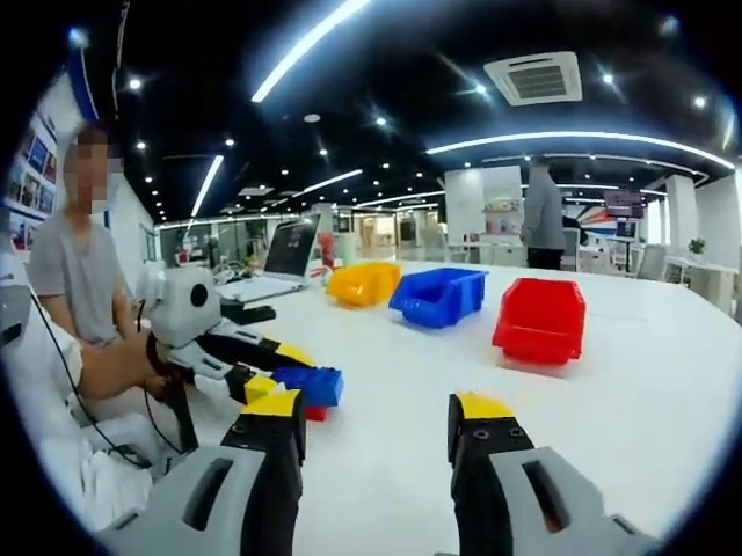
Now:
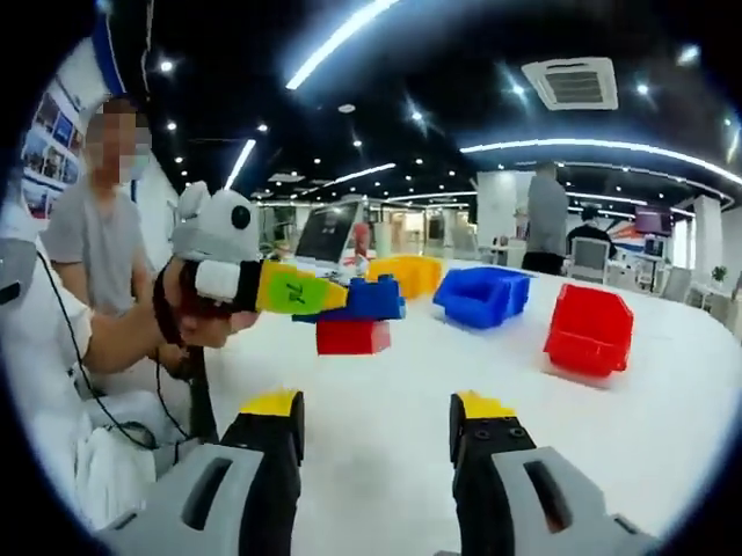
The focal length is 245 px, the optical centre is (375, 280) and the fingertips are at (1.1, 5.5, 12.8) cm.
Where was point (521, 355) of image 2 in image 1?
[476, 351]
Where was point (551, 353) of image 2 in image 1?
[504, 348]
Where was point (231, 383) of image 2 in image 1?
[210, 402]
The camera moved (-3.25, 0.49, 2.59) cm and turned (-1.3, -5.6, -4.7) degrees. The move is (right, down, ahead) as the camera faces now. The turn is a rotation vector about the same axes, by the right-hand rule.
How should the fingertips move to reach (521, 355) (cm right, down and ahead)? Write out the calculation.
Same point in image 1: (476, 351)
Lens distortion: too large to triangulate
Estimated depth ≈ 26.7 cm
Right of the camera ≈ 18.9 cm
Down from the camera ≈ 9.7 cm
From the fingertips = (right, down, depth) − fingertips = (18.9, 9.7, 26.7) − (1.1, 5.5, 12.8) = (17.8, 4.2, 13.9) cm
Between the fingers? no
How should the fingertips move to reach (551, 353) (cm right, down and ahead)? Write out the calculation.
Same point in image 1: (504, 348)
Lens distortion: too large to triangulate
Estimated depth ≈ 23.0 cm
Right of the camera ≈ 21.2 cm
Down from the camera ≈ 8.9 cm
From the fingertips = (right, down, depth) − fingertips = (21.2, 8.9, 23.0) − (1.1, 5.5, 12.8) = (20.1, 3.4, 10.2) cm
Between the fingers? no
